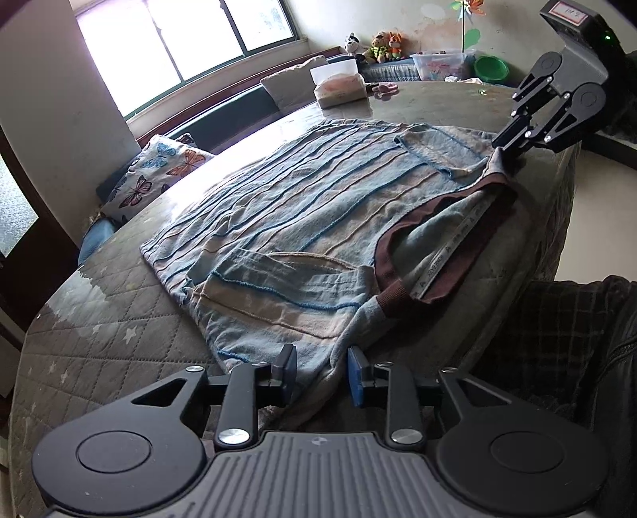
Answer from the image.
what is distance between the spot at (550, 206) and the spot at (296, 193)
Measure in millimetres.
I get 275 mm.
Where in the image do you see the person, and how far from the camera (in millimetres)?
(557, 338), 213 mm
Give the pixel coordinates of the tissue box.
(340, 85)
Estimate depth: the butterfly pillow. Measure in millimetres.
About 1364 mm.
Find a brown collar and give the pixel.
(401, 234)
